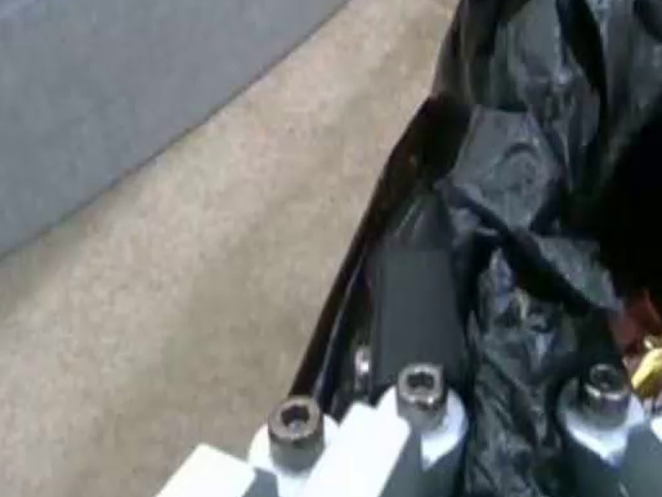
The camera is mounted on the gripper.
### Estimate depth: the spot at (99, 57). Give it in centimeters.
53.7 cm

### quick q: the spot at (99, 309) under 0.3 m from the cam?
no

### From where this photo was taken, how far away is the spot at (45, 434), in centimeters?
50.9 cm

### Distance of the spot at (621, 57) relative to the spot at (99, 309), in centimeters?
50.7 cm

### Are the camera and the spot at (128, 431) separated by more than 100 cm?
no

